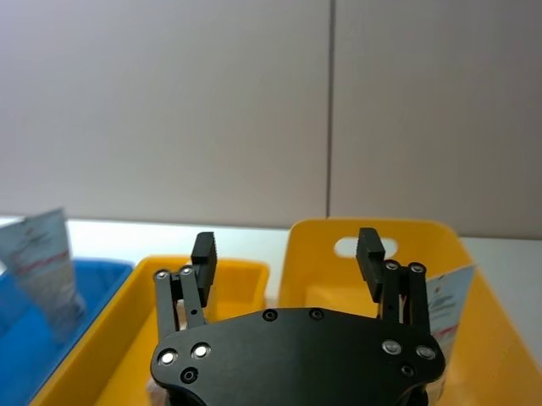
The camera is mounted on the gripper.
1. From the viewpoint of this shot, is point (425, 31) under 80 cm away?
Yep.
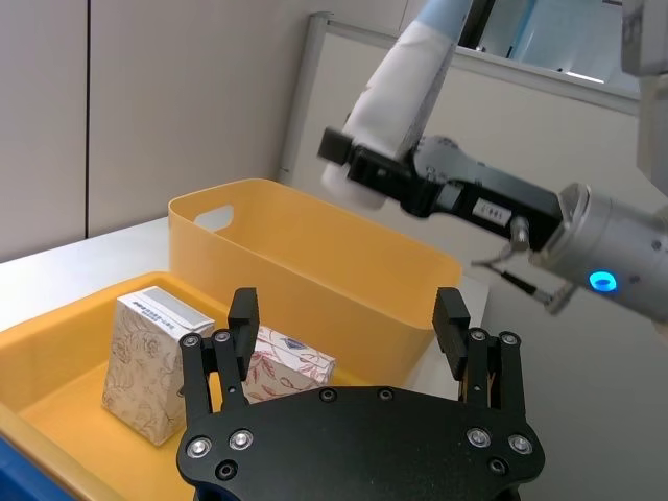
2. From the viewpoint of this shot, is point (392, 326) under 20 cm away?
Nope.
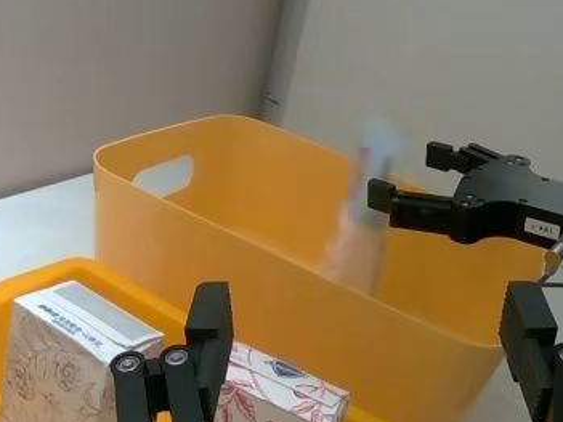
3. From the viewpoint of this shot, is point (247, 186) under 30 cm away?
Nope.
